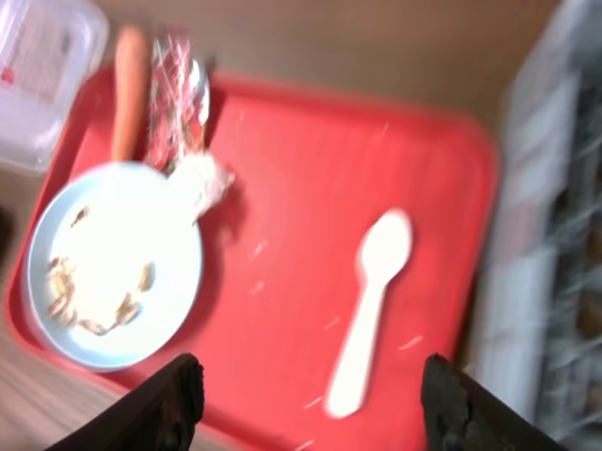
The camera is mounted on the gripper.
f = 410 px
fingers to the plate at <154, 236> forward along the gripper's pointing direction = 0.262 m
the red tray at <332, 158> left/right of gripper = right
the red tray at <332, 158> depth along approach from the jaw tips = 0.270 m
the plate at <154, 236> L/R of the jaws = left
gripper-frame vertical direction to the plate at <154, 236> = down
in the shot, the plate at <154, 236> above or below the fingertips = above
